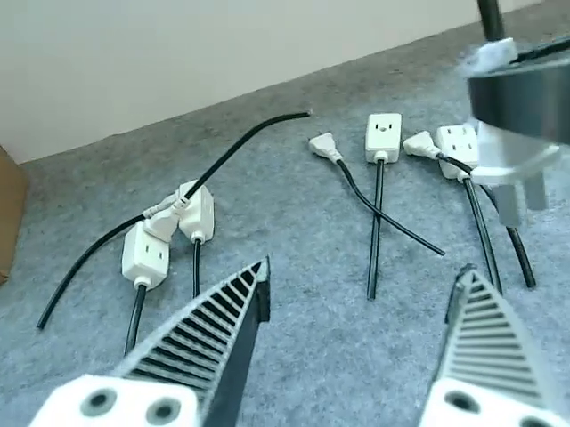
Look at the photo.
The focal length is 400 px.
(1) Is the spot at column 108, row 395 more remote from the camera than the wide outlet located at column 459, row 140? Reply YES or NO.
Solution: NO
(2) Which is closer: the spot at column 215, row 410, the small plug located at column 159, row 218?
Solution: spot at column 215, row 410
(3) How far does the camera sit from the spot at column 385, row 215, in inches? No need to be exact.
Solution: 12
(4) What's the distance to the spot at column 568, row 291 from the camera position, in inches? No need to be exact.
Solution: 10
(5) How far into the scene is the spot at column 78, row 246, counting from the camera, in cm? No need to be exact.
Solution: 35
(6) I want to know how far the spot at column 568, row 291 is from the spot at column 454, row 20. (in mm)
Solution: 378
